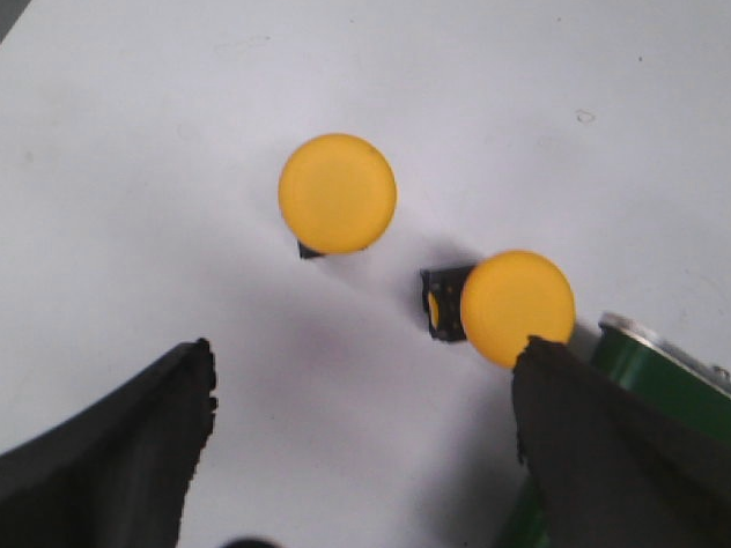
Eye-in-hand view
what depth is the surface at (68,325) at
That's 24.4 cm.
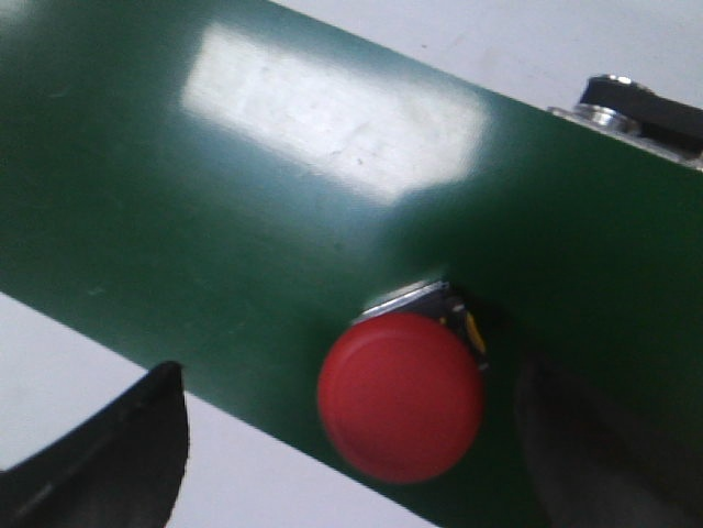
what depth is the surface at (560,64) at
That's 24.9 cm.
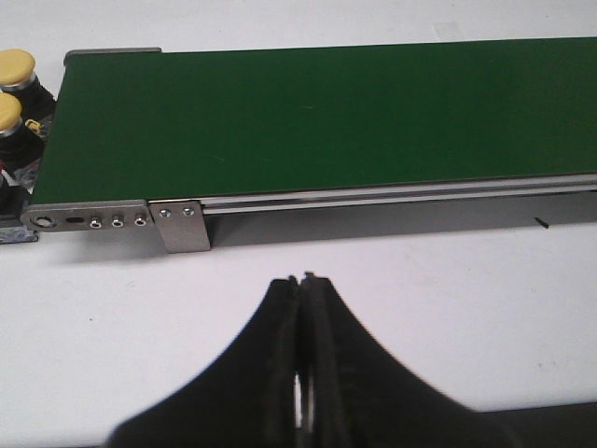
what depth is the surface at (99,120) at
That's 34.4 cm.
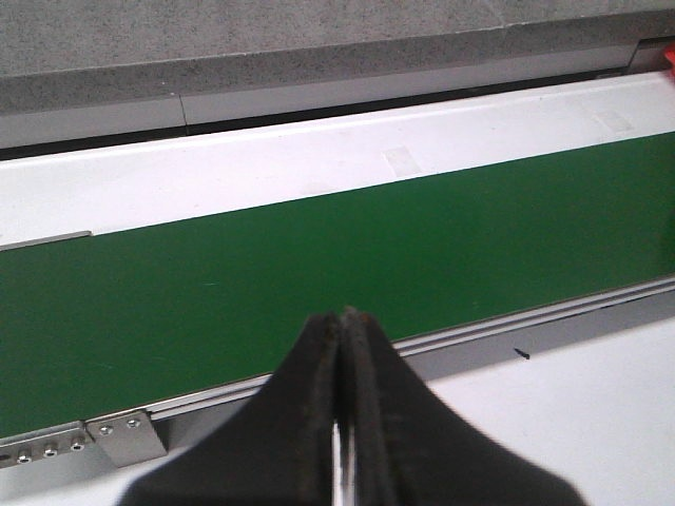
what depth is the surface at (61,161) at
That's 55.9 cm.
